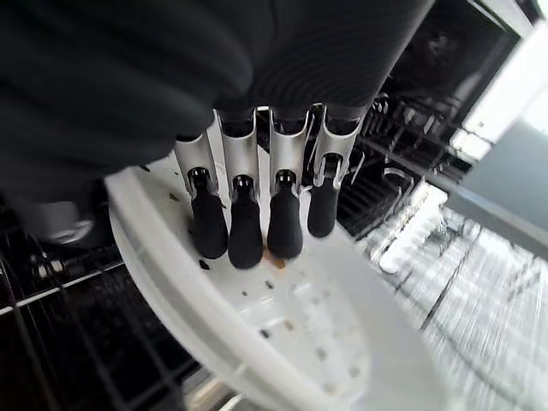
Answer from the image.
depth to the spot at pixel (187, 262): 0.066 metres.
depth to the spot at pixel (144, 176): 0.095 metres.
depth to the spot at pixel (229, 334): 0.066 metres.
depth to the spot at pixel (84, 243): 0.064 metres.
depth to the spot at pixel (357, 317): 0.165 metres.
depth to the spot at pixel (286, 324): 0.131 metres.
